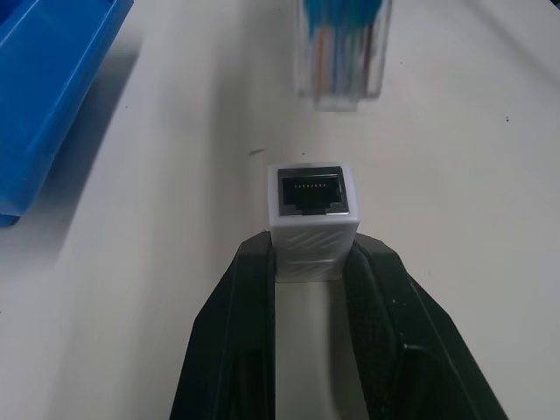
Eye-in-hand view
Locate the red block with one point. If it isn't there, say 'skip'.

skip

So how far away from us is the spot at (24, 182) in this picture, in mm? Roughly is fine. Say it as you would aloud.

eighty-nine millimetres

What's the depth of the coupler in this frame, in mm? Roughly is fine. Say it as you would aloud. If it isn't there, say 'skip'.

seventy-nine millimetres

